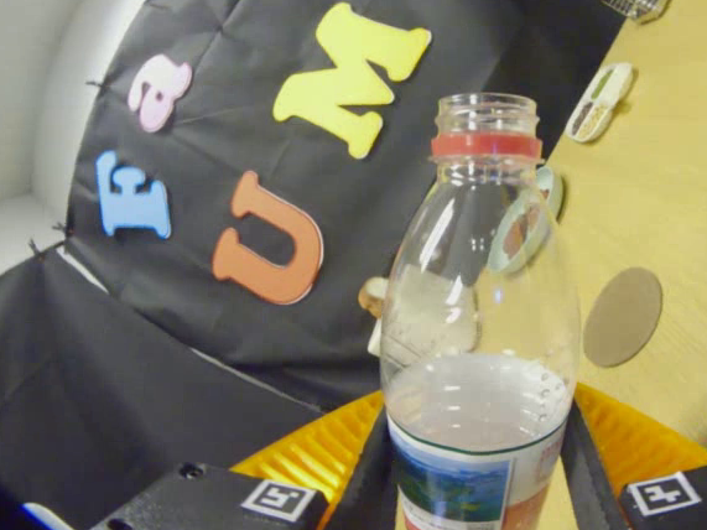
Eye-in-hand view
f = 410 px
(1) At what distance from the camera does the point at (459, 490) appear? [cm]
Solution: about 9.9 centimetres
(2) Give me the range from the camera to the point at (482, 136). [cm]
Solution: about 9.3 centimetres
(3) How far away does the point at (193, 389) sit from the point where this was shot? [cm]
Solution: about 96.4 centimetres
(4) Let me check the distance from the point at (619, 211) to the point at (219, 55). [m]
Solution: about 0.981 metres
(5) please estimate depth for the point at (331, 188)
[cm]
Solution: about 85.7 centimetres
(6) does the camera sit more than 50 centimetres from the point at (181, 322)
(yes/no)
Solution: yes
